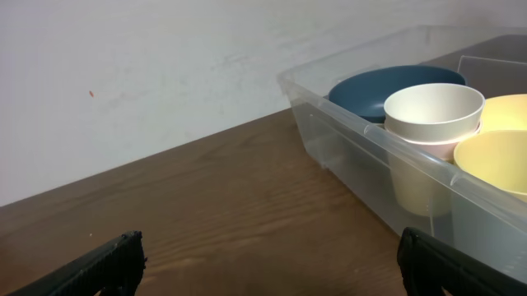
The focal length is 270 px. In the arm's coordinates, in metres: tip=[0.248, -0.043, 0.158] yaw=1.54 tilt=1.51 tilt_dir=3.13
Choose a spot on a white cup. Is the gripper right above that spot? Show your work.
White cup: pixel (432, 107)
Going straight down, the gripper lands: below the image
Offset right in the image ≈ 0.152 m
Offset up in the image ≈ 0.175 m
Image right, in the arm's axes = (cos(yaw), sin(yaw)) = (cos(1.54), sin(1.54)) = (0.031, 1.000)
Image up, in the arm's axes = (-sin(yaw), cos(yaw)) = (-1.000, 0.031)
Move = offset right × image right + offset up × image up = 0.152 × (0.031, 1.000) + 0.175 × (-1.000, 0.031) = (-0.170, 0.157) m
New position = tip + move = (0.248, -0.043) + (-0.170, 0.157) = (0.078, 0.114) m
Length of the move = √((-0.170)² + 0.157²) = 0.231 m
Lined up (within 0.02 m)? 0.231 ≥ 0.02, so no
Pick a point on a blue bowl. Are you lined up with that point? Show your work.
Blue bowl: pixel (387, 86)
Going straight down, the gripper lands: below the image
Offset right in the image ≈ 0.174 m
Offset up in the image ≈ 0.347 m
Image right, in the arm's axes = (cos(yaw), sin(yaw)) = (cos(1.54), sin(1.54)) = (0.031, 1.000)
Image up, in the arm's axes = (-sin(yaw), cos(yaw)) = (-1.000, 0.031)
Move = offset right × image right + offset up × image up = 0.174 × (0.031, 1.000) + 0.347 × (-1.000, 0.031) = (-0.342, 0.185) m
New position = tip + move = (0.248, -0.043) + (-0.342, 0.185) = (-0.094, 0.142) m
Length of the move = √((-0.342)² + 0.185²) = 0.389 m
Lined up (within 0.02 m)? 0.389 ≥ 0.02, so no
